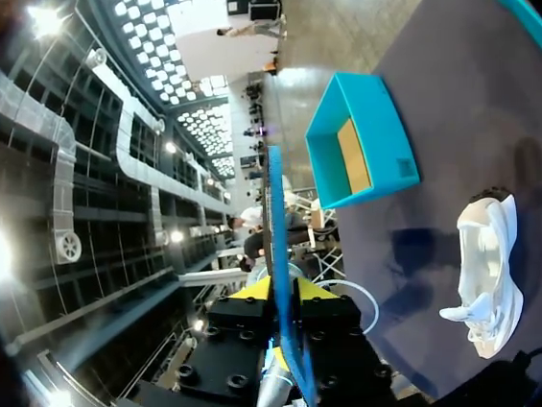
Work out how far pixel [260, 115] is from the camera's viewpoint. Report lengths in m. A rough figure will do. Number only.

7.3

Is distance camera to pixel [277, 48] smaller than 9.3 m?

Yes

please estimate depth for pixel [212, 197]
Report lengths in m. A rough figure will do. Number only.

7.8

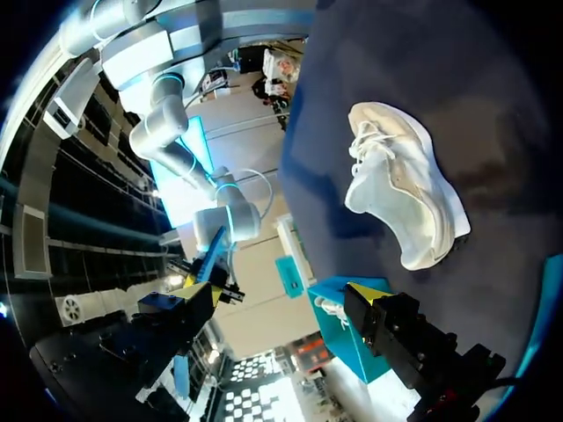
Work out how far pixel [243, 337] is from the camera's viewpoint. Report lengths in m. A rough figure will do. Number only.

2.2

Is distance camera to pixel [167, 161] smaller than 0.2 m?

No

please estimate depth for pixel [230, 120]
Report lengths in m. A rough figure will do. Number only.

2.4

